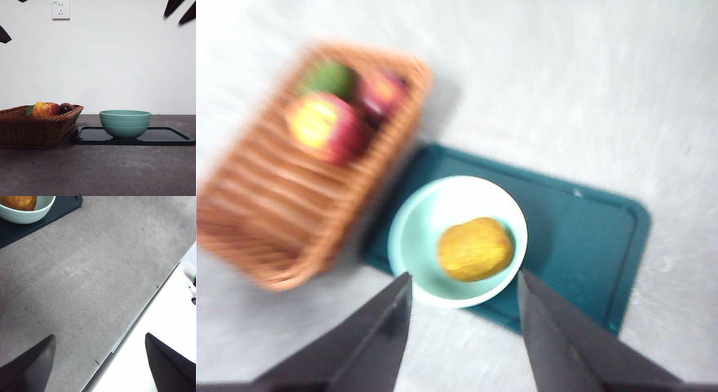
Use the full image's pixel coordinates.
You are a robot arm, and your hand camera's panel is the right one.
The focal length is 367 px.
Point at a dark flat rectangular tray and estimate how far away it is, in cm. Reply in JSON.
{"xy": [579, 246], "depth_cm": 35.8}
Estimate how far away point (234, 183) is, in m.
0.44
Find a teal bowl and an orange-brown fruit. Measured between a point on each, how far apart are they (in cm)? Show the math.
Teal bowl: pixel (415, 237), depth ≈ 35.7 cm
Orange-brown fruit: pixel (475, 249), depth ≈ 32.9 cm
Offset across the image ≈ 5.8 cm
Depth offset = 35.7 - 32.9 = 2.8 cm
Total distance = √(offset across the image² + depth offset²) = √(5.8² + 2.8²) = 6.4 cm
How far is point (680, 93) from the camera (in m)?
0.42
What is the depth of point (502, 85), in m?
0.48
